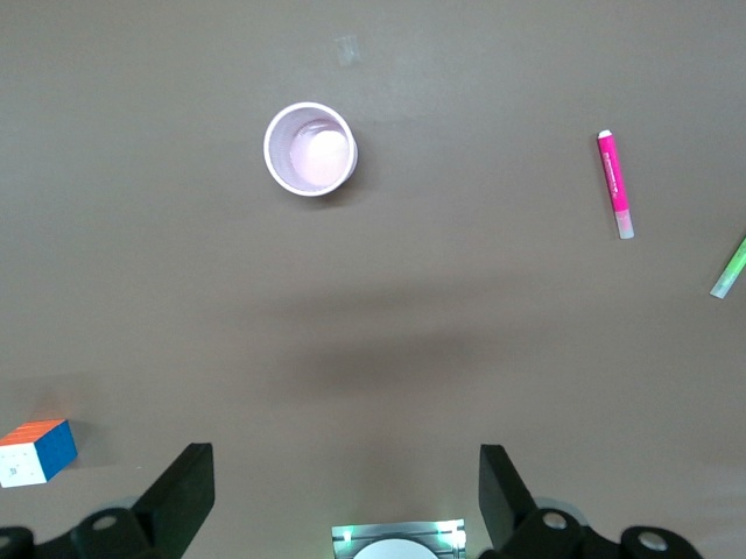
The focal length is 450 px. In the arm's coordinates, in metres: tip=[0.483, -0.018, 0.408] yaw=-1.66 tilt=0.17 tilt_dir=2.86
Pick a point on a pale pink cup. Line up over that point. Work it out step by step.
Pale pink cup: at (309, 150)
Spot straight below the gripper: (379, 250)
Error right in the picture ≈ -0.080 m
Error up in the picture ≈ 0.120 m
Picture right, in the arm's axes = (cos(yaw), sin(yaw)) = (cos(-1.66), sin(-1.66)) = (-0.089, -0.996)
Picture up, in the arm's axes = (-sin(yaw), cos(yaw)) = (0.996, -0.089)
Move = error right × picture right + error up × picture up = -0.080 × (-0.089, -0.996) + 0.120 × (0.996, -0.089) = (0.127, 0.069) m
Goal = tip + move = (0.483, -0.018) + (0.127, 0.069) = (0.610, 0.051) m
Length of the move = √(0.127² + 0.069²) = 0.145 m
Lined up to begin with (within 0.02 m)? 0.145 ≥ 0.02, so no
